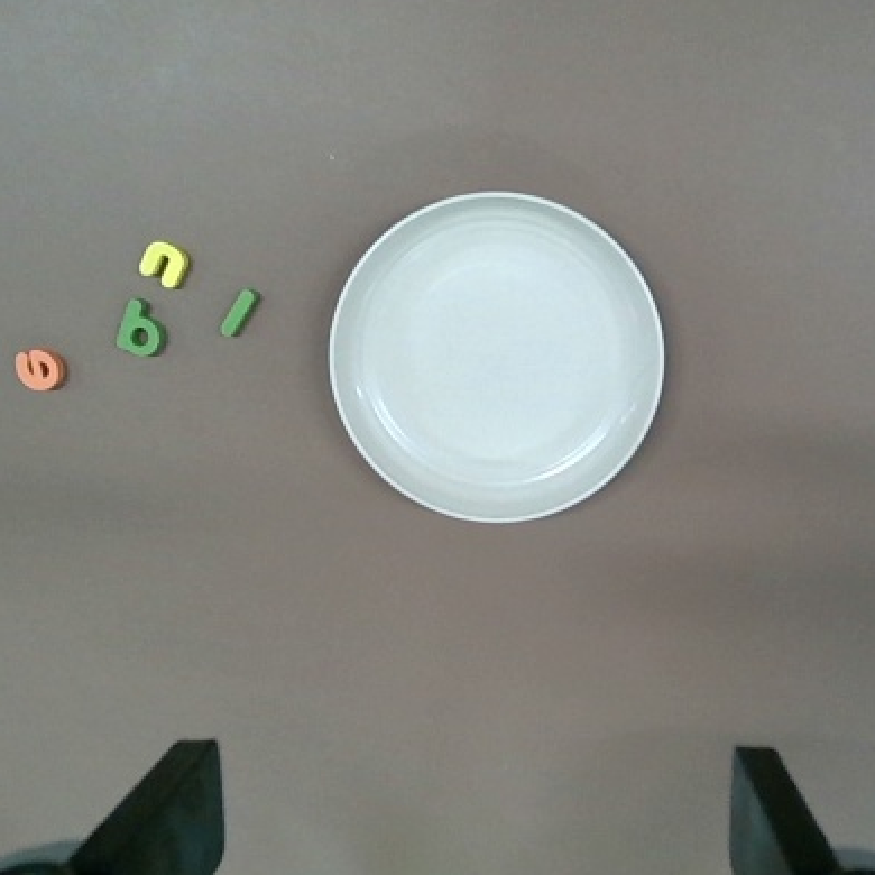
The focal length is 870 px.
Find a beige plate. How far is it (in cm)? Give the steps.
Position in the image: (496, 357)
Edges: (328, 357), (665, 357)
Size in pixels = 665 - 328 = 337 px
Real size ≈ 20.0 cm
Distance from the camera = focal length · real size / size in pixels = 870 · 20.0 / 337 = 51.6 cm
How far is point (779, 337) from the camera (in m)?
0.539
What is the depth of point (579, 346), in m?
0.534
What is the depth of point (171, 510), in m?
0.565
